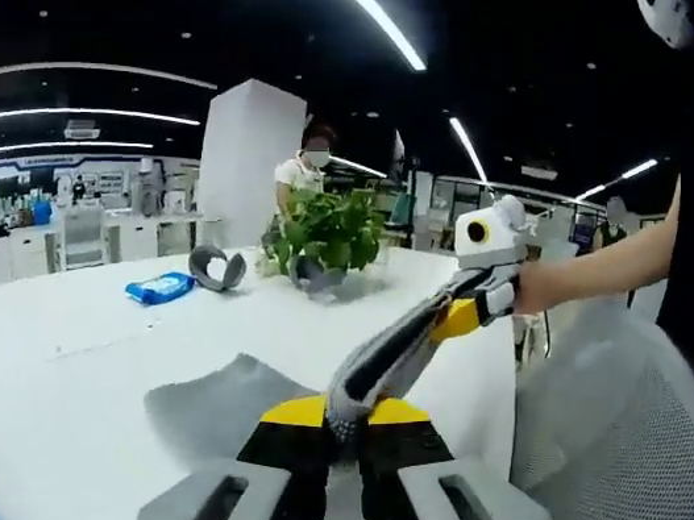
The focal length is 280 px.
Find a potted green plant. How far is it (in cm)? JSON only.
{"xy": [331, 229], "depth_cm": 75.7}
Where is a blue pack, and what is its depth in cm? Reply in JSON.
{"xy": [158, 290], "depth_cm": 52.9}
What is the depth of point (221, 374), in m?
0.329
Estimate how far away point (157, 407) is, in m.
0.236
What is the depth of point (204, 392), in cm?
28.4
